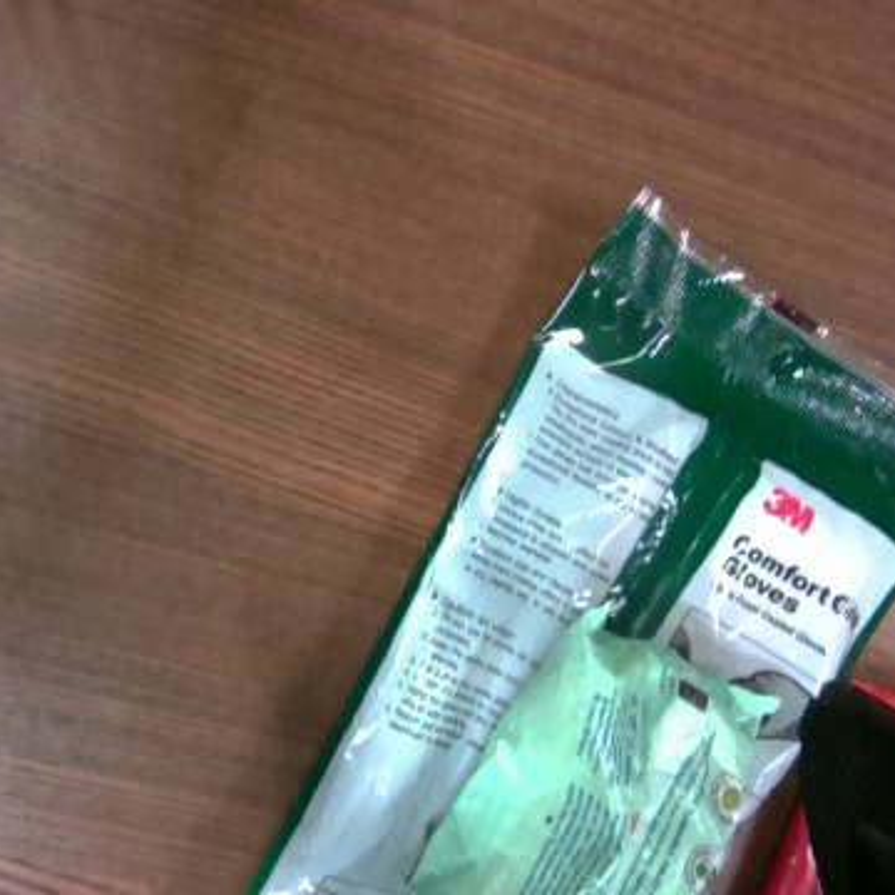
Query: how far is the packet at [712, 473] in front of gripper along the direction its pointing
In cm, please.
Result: Looks like 13 centimeters.
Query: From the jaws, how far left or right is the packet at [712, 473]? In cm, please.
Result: 10 centimeters to the right, more or less.
